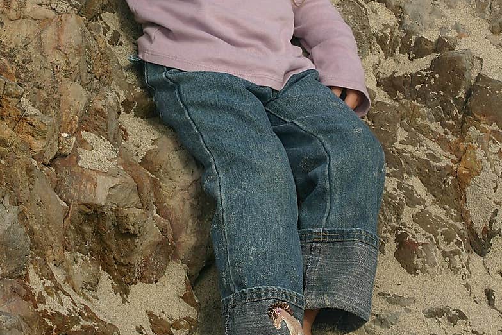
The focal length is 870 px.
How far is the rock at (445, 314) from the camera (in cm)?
328.3
